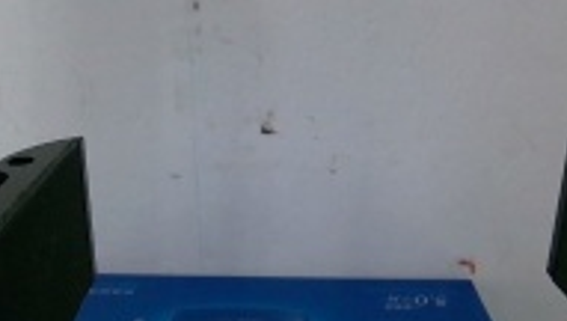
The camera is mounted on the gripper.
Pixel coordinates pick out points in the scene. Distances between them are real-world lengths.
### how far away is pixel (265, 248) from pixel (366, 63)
11.6 cm

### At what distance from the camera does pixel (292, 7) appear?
33.4 cm

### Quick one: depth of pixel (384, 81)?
33.9 cm

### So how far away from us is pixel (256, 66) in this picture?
34.2 cm

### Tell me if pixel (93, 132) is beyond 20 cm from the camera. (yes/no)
yes

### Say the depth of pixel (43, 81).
35.0 cm

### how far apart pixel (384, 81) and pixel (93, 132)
16.1 cm

